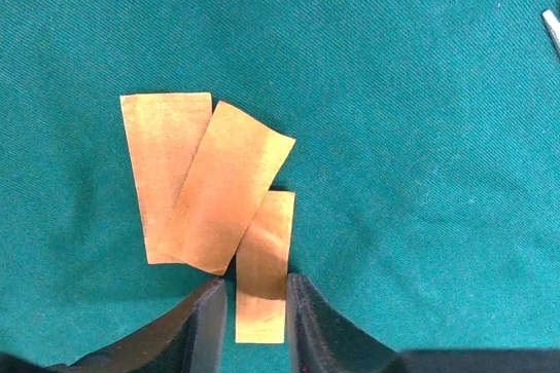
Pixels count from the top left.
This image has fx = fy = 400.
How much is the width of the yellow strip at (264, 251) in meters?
0.018 metres.

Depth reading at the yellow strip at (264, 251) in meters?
0.138 metres.

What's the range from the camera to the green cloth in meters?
0.130 metres.

